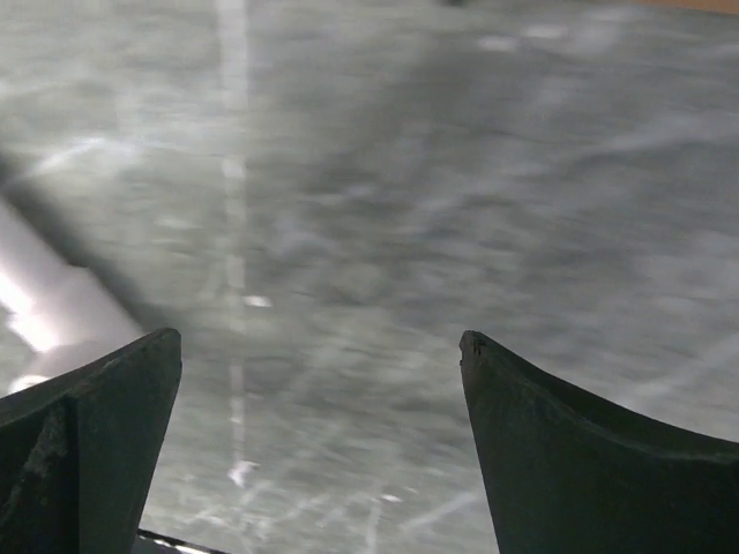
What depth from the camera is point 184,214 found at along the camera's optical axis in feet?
0.566

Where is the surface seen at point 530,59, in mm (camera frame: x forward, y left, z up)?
(127, -40, 54)

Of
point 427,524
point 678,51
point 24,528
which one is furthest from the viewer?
point 427,524

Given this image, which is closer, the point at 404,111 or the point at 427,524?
the point at 404,111

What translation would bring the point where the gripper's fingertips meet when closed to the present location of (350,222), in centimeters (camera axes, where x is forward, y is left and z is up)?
(1.6, -0.9, 3.6)

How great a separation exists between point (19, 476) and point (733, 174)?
0.173 metres

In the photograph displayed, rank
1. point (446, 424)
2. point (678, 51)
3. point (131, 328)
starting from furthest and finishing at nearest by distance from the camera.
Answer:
point (446, 424), point (131, 328), point (678, 51)

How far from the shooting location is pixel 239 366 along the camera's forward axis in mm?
220

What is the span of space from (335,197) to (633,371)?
125 mm

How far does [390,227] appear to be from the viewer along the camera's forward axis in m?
0.164

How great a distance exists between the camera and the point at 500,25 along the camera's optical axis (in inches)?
4.85

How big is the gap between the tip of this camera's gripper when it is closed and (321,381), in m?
0.075

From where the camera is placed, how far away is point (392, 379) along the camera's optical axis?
0.688 ft

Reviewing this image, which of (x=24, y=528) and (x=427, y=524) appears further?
(x=427, y=524)

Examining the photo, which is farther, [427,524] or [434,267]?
[427,524]

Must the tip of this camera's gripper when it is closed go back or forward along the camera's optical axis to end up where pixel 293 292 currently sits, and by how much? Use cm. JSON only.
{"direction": "forward", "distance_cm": 3.9}

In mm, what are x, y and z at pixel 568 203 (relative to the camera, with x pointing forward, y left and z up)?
(150, -58, 21)

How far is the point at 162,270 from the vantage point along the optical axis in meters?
0.191

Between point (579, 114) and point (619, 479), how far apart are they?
0.099 metres

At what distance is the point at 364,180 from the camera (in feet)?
0.507

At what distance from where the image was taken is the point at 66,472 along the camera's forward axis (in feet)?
0.273

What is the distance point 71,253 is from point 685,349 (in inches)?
9.07

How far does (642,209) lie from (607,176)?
16 mm

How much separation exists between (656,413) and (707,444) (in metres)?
0.145

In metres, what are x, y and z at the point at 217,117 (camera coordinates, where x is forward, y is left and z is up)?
(0.148, 0.046, 0.048)

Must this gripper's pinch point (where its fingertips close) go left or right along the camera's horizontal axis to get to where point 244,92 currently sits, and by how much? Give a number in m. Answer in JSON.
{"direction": "left", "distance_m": 0.021}

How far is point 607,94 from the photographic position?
130mm
